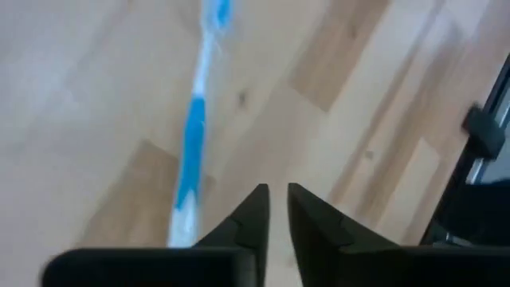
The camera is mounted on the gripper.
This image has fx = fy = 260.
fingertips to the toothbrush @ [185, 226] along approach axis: 2.5 centimeters
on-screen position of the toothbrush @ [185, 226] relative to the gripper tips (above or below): below
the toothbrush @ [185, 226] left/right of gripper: left
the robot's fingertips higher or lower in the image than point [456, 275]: higher
